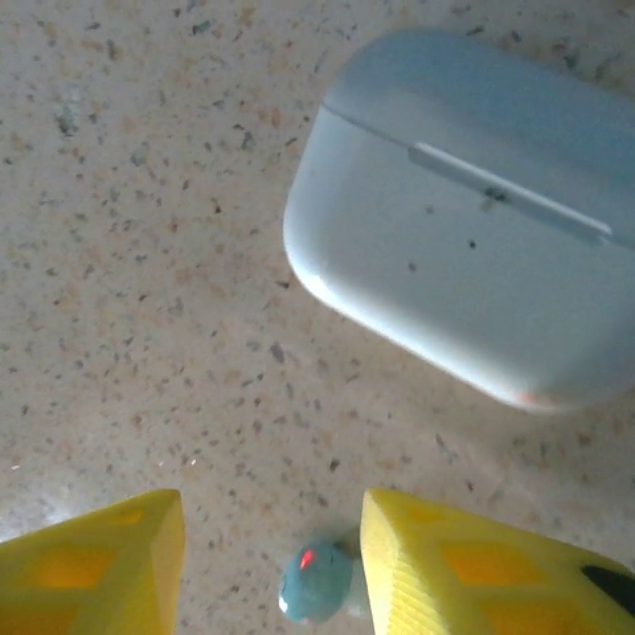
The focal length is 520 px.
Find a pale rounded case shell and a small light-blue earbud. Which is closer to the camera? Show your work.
Pale rounded case shell: at (487, 213), depth ≈ 6.8 cm
Small light-blue earbud: at (315, 582), depth ≈ 12.6 cm
Comparison: 6.8 < 12.6
Answer: pale rounded case shell
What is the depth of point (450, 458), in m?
0.106
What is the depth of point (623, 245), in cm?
6.3
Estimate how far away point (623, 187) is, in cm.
6.2
